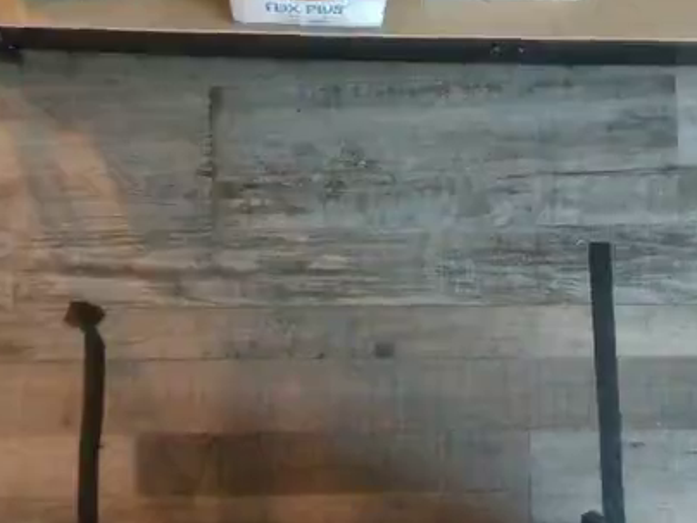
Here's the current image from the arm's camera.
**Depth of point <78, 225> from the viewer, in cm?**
approx. 93.6 centimeters

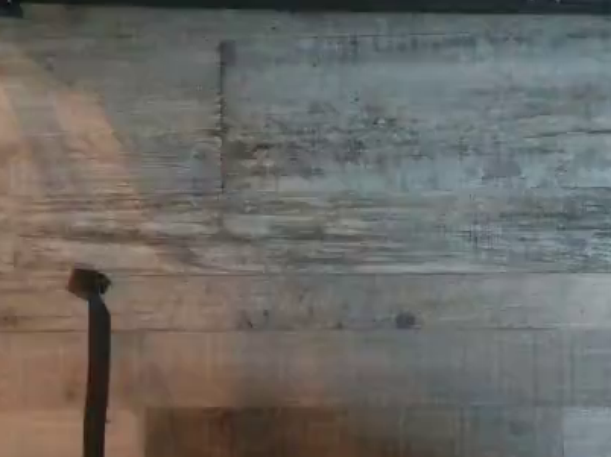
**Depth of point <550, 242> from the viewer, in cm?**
approx. 77.5 centimeters

